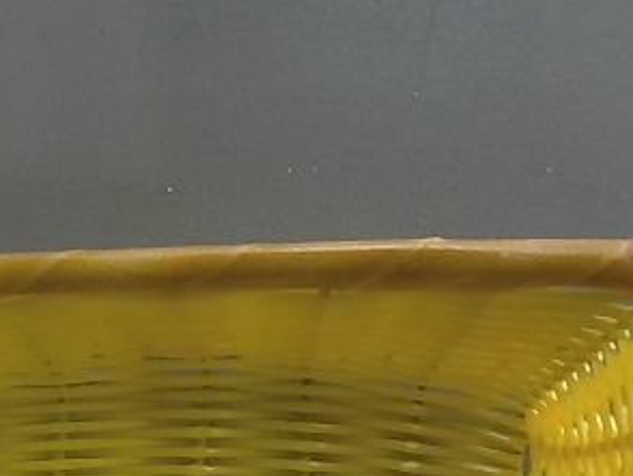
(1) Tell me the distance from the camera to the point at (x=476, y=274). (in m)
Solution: Close to 0.243 metres.
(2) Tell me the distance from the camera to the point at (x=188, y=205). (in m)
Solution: Close to 0.316 metres.
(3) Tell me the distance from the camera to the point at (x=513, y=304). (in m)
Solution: Close to 0.251 metres.
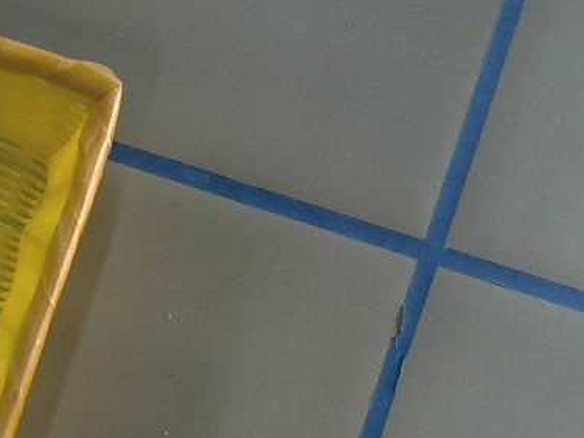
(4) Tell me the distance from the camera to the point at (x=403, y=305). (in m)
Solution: Close to 0.353 metres.
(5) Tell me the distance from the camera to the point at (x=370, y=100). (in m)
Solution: Close to 0.361 metres.
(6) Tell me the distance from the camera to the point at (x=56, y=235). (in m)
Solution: Close to 0.289 metres.
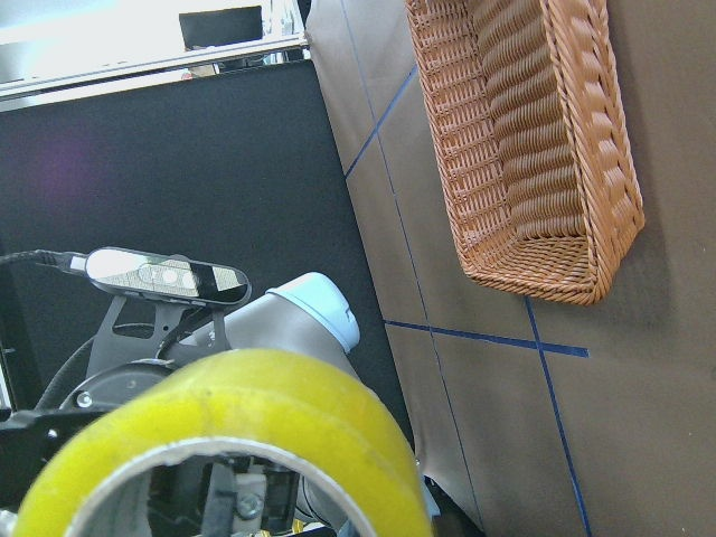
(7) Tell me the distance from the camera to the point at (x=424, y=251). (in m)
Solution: Close to 0.906 metres.
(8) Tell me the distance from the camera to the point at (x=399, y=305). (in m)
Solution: Close to 1.171 metres.
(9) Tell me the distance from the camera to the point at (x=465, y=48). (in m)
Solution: Close to 0.544 metres.
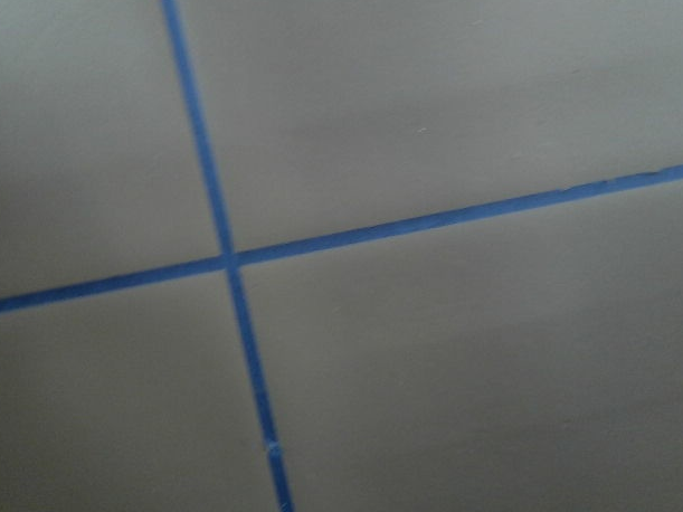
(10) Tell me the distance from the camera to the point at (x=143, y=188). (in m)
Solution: Close to 0.349 metres.
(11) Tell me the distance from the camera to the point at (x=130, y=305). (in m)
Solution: Close to 0.354 metres.
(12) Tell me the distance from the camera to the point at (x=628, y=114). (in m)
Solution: Close to 0.355 metres.
